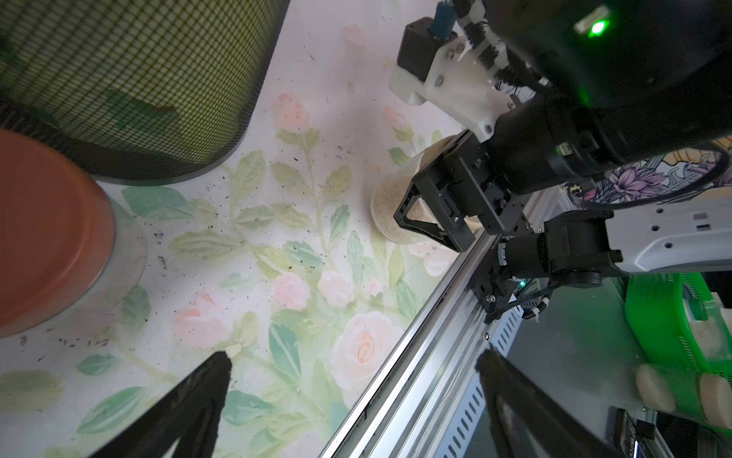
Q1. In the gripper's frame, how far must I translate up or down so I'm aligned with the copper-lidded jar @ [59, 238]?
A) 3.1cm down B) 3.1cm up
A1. B

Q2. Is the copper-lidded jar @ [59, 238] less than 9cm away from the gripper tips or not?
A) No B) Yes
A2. A

